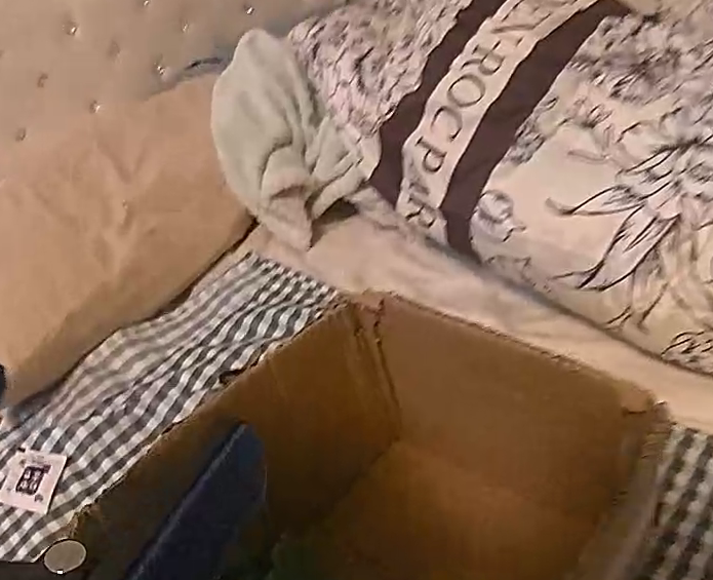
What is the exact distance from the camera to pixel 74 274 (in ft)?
2.12

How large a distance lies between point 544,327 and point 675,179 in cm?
19.4

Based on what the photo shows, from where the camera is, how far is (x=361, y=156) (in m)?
0.64

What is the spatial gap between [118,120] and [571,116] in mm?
643

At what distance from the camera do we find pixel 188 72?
132.5cm

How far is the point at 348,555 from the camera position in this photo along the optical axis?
0.42m

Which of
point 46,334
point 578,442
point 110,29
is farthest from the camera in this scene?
point 110,29

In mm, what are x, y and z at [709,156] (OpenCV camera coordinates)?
(278, -106, 441)

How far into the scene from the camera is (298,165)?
751 mm

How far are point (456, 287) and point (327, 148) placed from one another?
0.23 m

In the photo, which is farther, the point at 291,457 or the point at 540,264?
the point at 540,264

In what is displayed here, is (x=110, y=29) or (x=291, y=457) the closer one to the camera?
(x=291, y=457)

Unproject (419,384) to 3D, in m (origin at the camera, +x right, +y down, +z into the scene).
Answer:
(0.042, 0.066, 0.439)

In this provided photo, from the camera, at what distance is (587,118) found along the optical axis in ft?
1.61

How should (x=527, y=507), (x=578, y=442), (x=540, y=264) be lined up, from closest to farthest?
(x=578, y=442)
(x=527, y=507)
(x=540, y=264)

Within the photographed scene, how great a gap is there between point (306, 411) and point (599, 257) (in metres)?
0.26

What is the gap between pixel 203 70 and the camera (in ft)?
4.15

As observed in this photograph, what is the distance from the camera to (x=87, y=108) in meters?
1.28

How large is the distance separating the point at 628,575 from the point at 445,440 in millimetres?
178

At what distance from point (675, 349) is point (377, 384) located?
0.787 ft

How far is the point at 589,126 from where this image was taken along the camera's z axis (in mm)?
488

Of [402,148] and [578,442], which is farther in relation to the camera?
[402,148]

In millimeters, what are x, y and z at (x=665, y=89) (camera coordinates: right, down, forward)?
(260, -173, 479)
